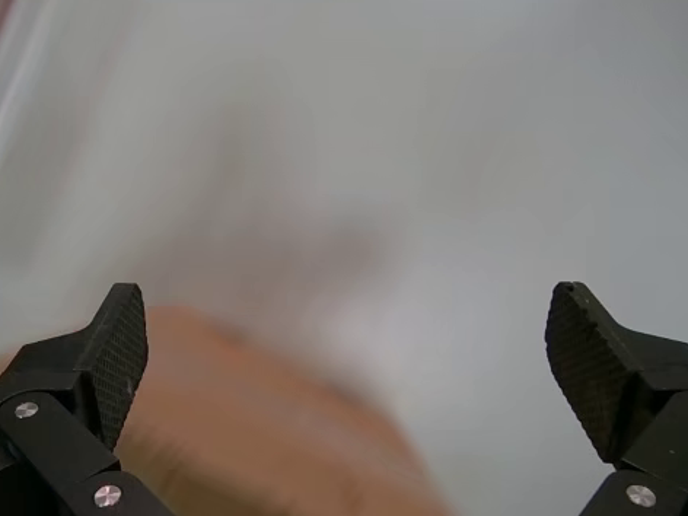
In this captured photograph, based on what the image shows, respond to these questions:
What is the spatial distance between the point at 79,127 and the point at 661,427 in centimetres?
37.8

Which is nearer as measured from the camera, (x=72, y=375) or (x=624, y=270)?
(x=72, y=375)

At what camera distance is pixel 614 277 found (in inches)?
18.21

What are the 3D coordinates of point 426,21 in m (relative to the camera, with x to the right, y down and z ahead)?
(0.053, -0.156, 0.425)

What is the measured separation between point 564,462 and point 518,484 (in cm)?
3.7

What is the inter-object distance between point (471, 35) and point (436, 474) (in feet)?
0.99

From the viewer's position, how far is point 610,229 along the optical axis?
1.510ft

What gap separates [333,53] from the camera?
0.42 m

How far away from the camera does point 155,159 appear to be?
1.318ft

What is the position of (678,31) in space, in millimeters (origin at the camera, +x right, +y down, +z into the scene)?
(230, -157, 457)

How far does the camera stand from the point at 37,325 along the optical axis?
0.40 meters

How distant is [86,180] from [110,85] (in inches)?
2.44

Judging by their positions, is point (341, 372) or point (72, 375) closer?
point (72, 375)

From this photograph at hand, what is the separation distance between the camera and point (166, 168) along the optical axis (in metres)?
0.40

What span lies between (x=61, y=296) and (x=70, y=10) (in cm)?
18.1

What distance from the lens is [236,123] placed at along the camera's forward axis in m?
0.41

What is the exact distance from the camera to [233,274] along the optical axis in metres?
0.42

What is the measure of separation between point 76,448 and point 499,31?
412 mm

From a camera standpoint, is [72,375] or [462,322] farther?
[462,322]

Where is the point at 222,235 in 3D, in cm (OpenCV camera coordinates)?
(-8.1, -1.5, 41.4)

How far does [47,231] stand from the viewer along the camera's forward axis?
394 mm
